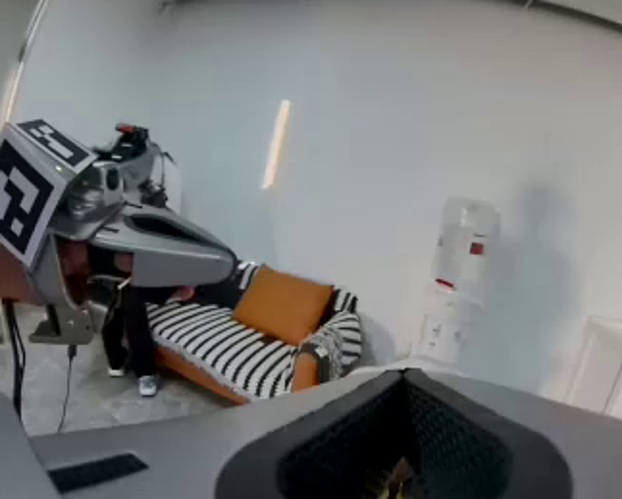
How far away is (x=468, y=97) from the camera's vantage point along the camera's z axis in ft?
4.476

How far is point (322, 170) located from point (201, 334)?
1156 millimetres

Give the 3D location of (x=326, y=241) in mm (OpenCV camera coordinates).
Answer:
(93, -46, 1816)

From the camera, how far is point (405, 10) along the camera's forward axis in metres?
1.458

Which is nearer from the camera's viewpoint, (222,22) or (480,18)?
(480,18)

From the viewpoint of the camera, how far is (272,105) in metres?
1.902

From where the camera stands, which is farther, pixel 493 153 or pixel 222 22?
pixel 222 22

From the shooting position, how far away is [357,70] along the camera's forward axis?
64.34 inches

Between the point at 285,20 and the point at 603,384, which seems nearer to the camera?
the point at 603,384

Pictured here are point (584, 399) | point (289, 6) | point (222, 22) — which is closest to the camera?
point (584, 399)

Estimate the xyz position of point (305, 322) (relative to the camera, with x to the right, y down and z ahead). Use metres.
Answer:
(-0.038, 0.395, 1.598)

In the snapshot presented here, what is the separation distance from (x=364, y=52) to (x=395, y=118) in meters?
0.508

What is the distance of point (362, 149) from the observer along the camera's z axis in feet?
5.467

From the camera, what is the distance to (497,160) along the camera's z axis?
1337 mm

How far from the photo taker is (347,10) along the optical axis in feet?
5.318

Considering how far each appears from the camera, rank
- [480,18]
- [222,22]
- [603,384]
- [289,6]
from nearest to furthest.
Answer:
[603,384] → [480,18] → [289,6] → [222,22]

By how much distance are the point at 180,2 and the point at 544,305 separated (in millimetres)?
3847

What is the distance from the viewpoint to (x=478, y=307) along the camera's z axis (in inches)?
46.91

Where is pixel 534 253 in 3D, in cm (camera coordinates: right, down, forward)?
(122.1, 4.2, 129.9)

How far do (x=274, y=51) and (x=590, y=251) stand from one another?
2465 mm

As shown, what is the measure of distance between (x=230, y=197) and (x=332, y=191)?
2.507 ft

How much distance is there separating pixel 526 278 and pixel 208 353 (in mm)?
1724

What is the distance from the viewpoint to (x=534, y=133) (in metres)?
1.226
